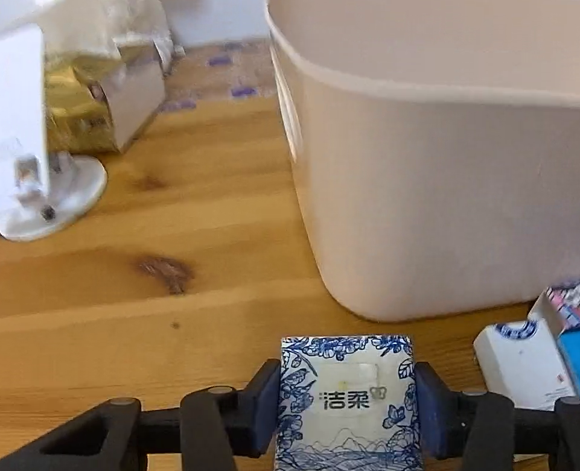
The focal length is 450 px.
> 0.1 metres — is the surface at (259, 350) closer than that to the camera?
No
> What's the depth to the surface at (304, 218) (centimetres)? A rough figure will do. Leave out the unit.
24
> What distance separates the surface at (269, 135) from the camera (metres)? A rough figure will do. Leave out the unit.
0.34
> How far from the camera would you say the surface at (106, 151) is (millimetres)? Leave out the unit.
337
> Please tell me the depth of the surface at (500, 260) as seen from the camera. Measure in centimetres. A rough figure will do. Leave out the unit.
17
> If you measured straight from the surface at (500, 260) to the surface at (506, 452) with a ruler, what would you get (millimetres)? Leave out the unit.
112
